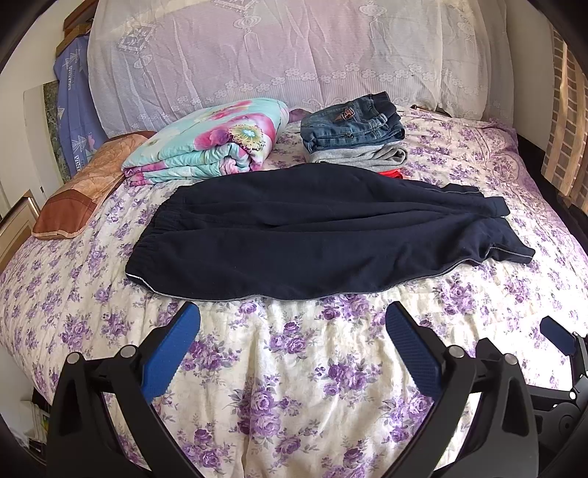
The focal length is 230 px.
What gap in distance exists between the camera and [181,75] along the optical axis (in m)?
0.610

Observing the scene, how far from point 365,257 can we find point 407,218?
10.7cm

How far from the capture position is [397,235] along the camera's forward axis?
0.992 feet

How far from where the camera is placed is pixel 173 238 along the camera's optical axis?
0.967 feet

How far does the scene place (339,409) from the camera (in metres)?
0.162

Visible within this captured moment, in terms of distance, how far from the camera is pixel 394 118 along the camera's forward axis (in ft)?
1.304

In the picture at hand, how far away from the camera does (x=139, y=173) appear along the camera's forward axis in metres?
0.514

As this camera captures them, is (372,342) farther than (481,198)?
No

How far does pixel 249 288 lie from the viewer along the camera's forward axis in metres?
0.250

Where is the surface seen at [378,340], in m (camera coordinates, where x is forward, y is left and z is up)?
(0.214, -0.093, -0.106)

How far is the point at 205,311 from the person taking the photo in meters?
0.235

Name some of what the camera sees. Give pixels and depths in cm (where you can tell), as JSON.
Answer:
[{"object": "flowered bedspread", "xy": [294, 368], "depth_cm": 20.1}, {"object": "folded floral quilt", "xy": [213, 143], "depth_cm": 45.6}, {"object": "lace-covered headboard", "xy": [294, 55]}, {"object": "brown pillow", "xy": [81, 188]}]

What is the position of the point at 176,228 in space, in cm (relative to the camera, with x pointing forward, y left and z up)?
(33.4, 18.8, 2.2)

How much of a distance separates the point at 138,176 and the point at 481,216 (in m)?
0.840

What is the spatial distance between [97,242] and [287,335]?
0.432 metres

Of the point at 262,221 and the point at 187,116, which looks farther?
the point at 187,116

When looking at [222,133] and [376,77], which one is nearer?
[222,133]

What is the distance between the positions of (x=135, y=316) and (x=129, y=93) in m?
0.938
